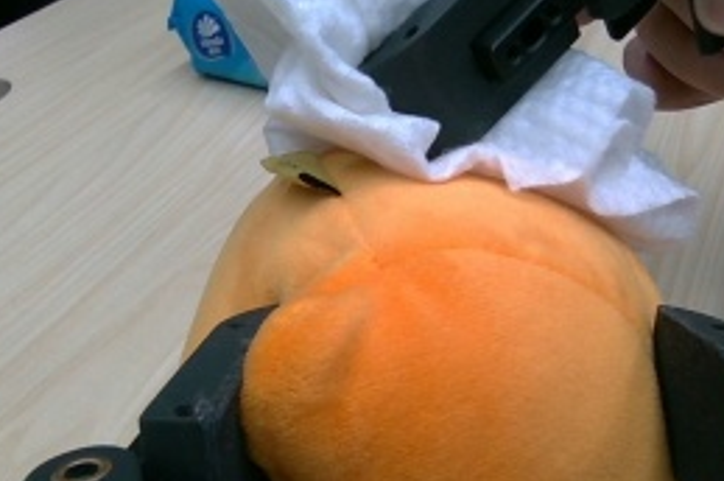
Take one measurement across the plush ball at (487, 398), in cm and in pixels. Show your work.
Physical span ≈ 5.9 cm
Edges: (241, 398), (658, 398)
Span in pixels = 658 − 241 = 417 px
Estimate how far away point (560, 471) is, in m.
0.07
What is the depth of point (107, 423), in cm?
21.2
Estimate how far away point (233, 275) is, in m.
0.10
